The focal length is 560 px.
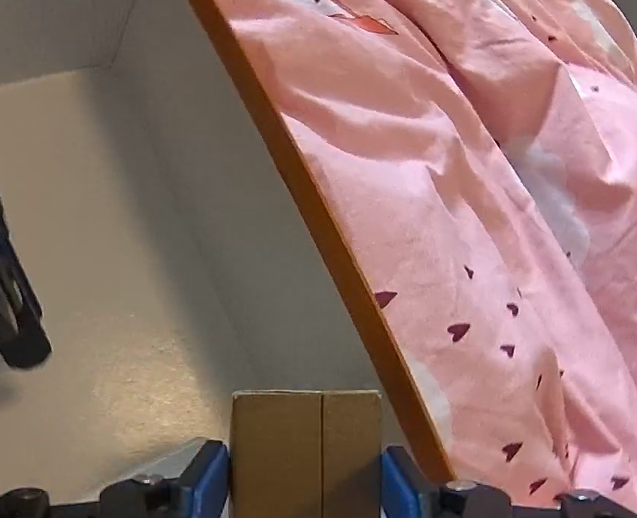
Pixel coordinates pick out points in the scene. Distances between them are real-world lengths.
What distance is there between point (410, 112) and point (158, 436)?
0.30 meters

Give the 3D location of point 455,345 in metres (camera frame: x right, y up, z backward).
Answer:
(0.077, -0.047, -0.306)

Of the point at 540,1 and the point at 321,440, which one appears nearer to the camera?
the point at 321,440

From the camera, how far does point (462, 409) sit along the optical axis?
0.29 metres

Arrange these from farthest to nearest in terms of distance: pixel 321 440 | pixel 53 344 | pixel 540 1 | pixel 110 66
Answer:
pixel 540 1 > pixel 110 66 > pixel 53 344 > pixel 321 440

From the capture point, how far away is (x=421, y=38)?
1.665ft

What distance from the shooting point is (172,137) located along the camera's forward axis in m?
0.28

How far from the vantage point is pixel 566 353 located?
399 millimetres

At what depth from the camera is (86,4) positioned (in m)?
0.27

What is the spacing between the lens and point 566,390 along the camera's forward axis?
1.212ft

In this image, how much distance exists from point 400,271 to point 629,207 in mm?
275

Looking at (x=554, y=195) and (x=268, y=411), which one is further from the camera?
(x=554, y=195)

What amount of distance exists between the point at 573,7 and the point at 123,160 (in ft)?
2.58

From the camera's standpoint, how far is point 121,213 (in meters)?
0.29

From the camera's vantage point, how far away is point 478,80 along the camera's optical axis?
518 millimetres

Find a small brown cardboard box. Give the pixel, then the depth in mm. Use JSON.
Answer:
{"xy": [306, 487], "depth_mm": 124}

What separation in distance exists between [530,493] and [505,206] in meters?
0.25

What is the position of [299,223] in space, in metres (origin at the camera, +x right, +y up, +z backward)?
(-0.008, 0.014, -0.226)
